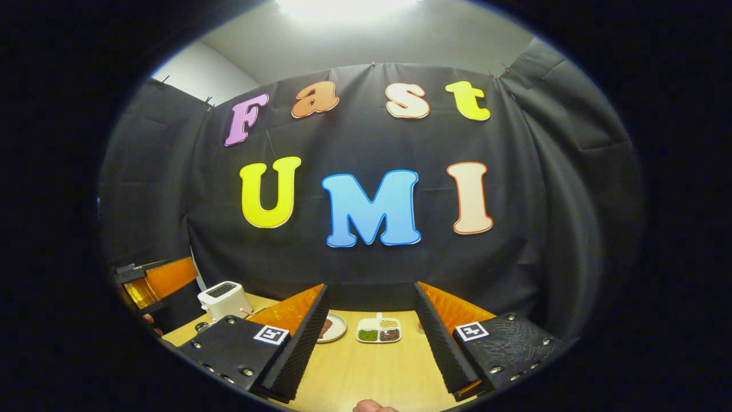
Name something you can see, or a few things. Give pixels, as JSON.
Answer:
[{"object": "wooden table", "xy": [366, 367]}, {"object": "white toaster", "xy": [221, 297]}]

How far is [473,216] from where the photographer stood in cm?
60.9

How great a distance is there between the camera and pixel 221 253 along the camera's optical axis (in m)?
0.68

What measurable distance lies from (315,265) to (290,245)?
0.13 meters

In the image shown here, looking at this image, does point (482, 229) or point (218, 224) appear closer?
point (482, 229)

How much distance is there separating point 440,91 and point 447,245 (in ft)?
2.46

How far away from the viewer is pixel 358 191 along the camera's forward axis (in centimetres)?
64.2

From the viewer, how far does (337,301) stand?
680 millimetres

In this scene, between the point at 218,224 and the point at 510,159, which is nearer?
the point at 510,159

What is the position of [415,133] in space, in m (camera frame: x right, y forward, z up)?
(0.180, 0.623, 0.331)

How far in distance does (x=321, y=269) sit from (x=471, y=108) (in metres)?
1.01

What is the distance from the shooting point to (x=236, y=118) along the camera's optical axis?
2.254ft

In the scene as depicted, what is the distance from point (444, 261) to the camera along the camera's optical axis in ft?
2.06

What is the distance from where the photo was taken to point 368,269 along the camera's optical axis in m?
0.66

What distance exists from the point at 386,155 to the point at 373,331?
0.72 metres

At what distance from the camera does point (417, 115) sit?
0.62 meters

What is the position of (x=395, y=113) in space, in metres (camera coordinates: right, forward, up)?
(0.109, 0.629, 0.441)
